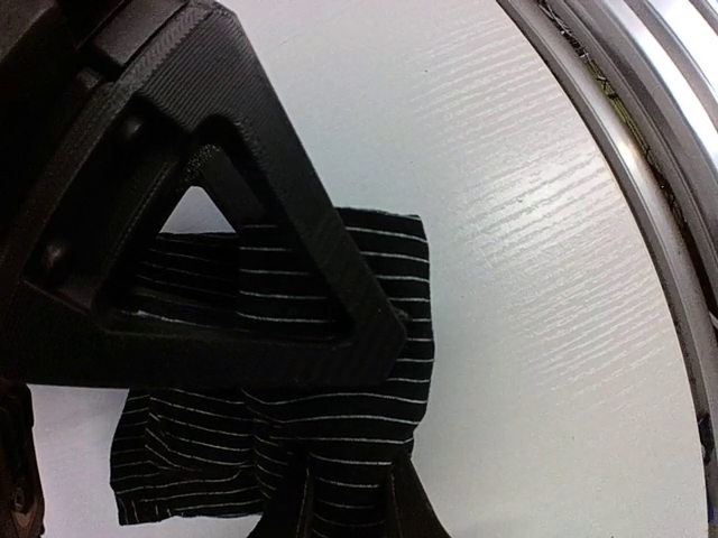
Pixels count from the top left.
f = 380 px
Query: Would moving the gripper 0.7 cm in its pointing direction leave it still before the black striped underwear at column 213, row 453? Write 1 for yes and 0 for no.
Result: 1
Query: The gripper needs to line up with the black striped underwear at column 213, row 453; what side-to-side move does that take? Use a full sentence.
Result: Lining my fingers up with the black striped underwear at column 213, row 453 takes a sideways move of 4.8 cm left.
